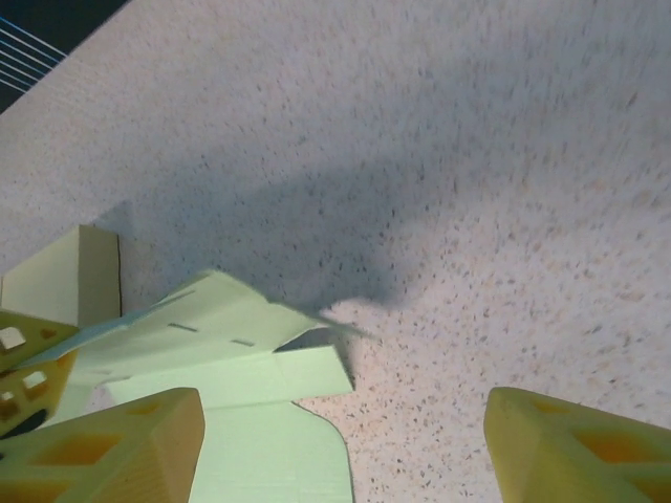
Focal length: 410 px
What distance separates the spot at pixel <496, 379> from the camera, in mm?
214mm
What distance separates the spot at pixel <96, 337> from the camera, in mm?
182mm
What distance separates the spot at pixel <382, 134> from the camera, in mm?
274mm
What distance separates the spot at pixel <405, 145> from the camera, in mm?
264mm
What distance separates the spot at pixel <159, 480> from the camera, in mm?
74mm
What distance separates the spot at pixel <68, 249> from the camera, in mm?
379mm
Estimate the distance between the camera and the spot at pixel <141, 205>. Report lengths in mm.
402mm
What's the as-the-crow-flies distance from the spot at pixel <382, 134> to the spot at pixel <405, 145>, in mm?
20mm
